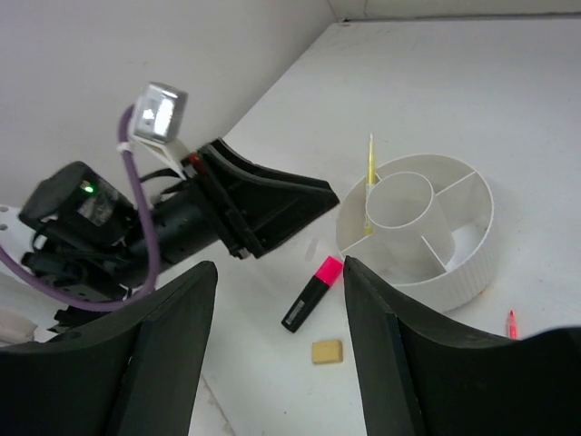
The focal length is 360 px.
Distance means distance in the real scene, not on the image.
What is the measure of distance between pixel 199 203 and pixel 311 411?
251mm

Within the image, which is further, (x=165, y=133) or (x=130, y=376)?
(x=165, y=133)

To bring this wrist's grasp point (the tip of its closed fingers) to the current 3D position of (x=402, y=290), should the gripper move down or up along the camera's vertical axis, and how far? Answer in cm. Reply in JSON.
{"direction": "down", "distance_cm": 4.0}

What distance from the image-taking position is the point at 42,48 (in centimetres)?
60.7

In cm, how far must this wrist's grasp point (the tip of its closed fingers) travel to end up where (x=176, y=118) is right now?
17.4

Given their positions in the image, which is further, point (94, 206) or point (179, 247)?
point (179, 247)

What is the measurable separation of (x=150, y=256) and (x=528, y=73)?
1.696 feet

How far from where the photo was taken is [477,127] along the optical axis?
0.47 meters

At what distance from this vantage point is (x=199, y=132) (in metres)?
0.81

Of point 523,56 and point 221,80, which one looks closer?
point 523,56

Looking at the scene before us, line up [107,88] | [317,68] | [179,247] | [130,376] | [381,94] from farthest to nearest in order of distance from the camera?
[317,68] > [107,88] > [381,94] > [179,247] > [130,376]

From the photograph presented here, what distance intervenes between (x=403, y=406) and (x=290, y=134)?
2.106 ft

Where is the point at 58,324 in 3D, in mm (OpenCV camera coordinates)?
(-293, 130, 444)

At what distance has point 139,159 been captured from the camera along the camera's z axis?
0.76 metres

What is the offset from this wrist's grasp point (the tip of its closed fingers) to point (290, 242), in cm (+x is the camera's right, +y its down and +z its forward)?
(0.3, 1.3, 37.4)

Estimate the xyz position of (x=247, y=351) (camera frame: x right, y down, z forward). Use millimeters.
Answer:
(-58, 167, 458)

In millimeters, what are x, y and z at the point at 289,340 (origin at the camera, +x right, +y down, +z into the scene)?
(-4, 145, 436)

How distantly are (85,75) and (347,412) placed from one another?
27.52 inches

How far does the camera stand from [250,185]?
286 millimetres

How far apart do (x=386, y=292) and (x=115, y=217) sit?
242 mm

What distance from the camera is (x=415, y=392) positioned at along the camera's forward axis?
6.3 cm

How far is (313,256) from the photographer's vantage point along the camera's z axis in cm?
48.7

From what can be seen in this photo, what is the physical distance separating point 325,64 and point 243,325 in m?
0.56

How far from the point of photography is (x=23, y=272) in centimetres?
30.1

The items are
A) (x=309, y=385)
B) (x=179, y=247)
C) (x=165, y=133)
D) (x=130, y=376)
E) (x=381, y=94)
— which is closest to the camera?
(x=130, y=376)

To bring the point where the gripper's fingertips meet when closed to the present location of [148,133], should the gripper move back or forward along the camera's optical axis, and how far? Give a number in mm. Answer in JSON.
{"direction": "forward", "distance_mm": 112}

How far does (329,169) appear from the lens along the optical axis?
1.863 ft
